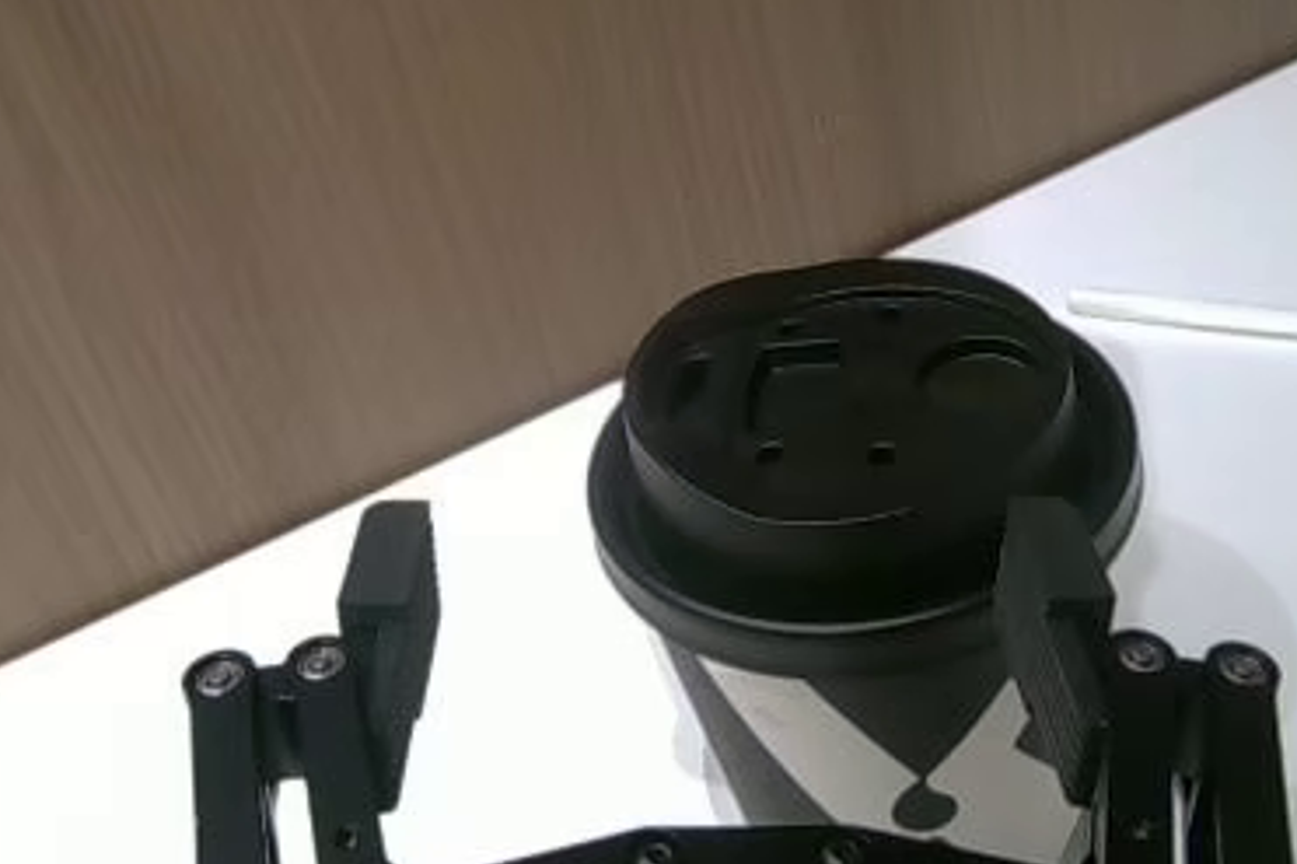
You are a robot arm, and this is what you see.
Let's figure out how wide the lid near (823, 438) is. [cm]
The lid near (823, 438) is approximately 7.8cm in width.
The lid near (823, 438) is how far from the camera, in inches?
Along the camera's viewing axis, the lid near (823, 438) is 7.6in out.
